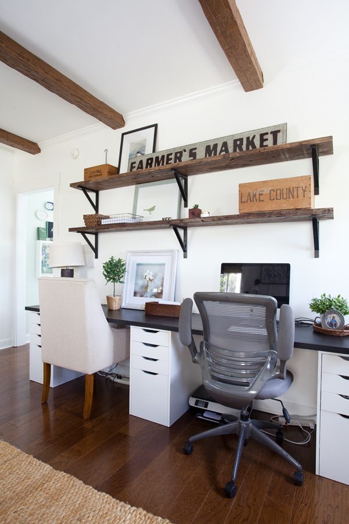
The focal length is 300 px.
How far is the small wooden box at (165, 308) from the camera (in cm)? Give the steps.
Opposite edges: (144, 307), (179, 311)
True span ≈ 27.5 cm
Apparent span = √((179 - 144)² + (311 - 307)²) = 35 px
Depth = focal length · true span / apparent span = 300 · 27.5 / 35 = 235.7 cm
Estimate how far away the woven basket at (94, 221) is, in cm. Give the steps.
Opposite edges: (83, 220), (109, 217)
True span ≈ 24.4 cm
Apparent span = √((109 - 83)² + (220 - 217)²) = 26 px
Depth = focal length · true span / apparent span = 300 · 24.4 / 26 = 281.5 cm
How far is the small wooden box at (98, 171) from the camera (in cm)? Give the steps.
Opposite edges: (83, 175), (117, 168)
True span ≈ 33.4 cm
Apparent span = √((117 - 83)² + (175 - 168)²) = 35 px
Depth = focal length · true span / apparent span = 300 · 33.4 / 35 = 286.3 cm
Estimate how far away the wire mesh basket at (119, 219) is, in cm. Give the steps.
Opposite edges: (101, 220), (143, 217)
True span ≈ 37.4 cm
Apparent span = √((143 - 101)² + (220 - 217)²) = 42 px
Depth = focal length · true span / apparent span = 300 · 37.4 / 42 = 267.1 cm
